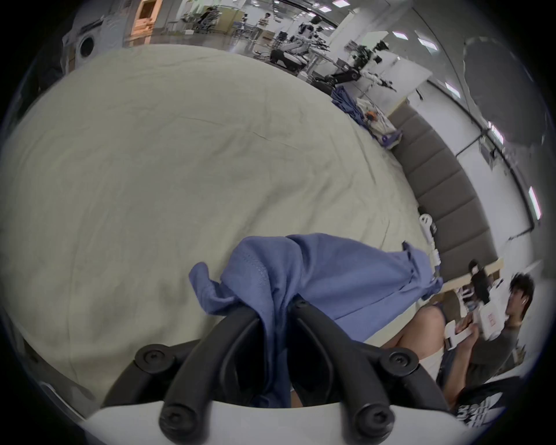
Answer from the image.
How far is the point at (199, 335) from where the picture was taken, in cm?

10.9 centimeters.

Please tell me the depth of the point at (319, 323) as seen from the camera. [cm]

6.9 centimeters.

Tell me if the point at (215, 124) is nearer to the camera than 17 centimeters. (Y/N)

N.

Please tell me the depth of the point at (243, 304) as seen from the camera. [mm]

87 millimeters.

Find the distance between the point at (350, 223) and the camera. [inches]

10.7 inches.

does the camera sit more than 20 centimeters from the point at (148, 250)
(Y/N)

N.

